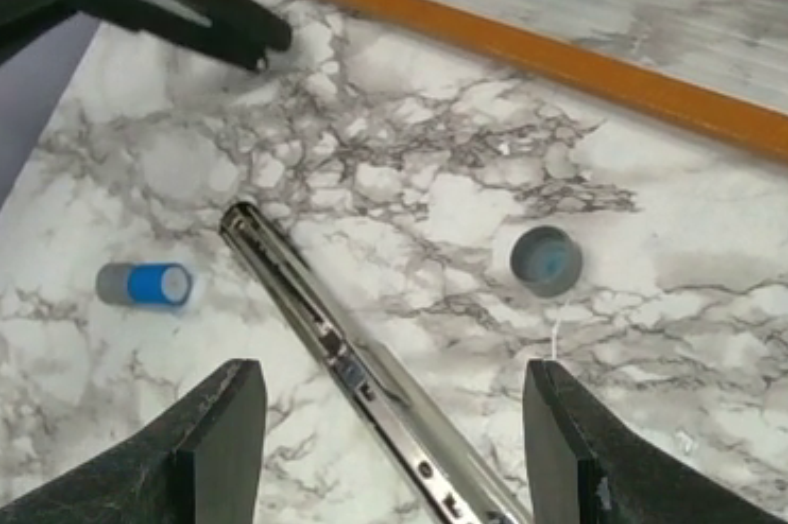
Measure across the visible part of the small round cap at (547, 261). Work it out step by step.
Physical size: about 3.5 cm
Endpoints: (523, 237), (572, 286)
Size in the image = sqrt((572 - 523)^2 + (286 - 237)^2) = 69 px
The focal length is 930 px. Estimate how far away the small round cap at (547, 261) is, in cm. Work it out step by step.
Depth = focal length * physical size / size in the image = 930 * 3.5 / 69 = 47.2 cm
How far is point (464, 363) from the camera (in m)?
0.46
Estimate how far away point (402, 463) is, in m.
0.46
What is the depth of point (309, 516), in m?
0.47
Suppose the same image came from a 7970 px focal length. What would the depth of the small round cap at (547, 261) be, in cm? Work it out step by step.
Depth = focal length * physical size / size in the image = 7970 * 3.5 / 69 = 404.3 cm
